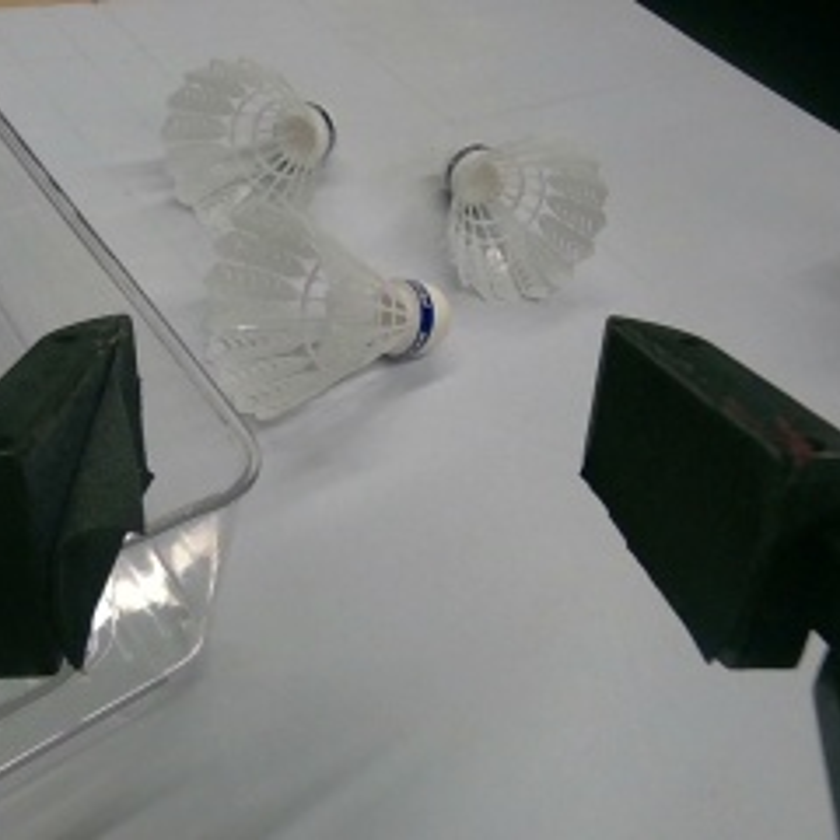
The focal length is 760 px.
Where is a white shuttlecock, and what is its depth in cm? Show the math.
Location: (526, 190)
Edges: (449, 220), (603, 220)
Size in the image = 603 - 449 = 154 px
Actual size ~ 5.9 cm
Distance from the camera = focal length * actual size / size in the image = 760 * 5.9 / 154 = 29.1 cm
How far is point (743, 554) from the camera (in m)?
0.079
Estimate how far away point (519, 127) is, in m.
0.400
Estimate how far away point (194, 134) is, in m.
0.292
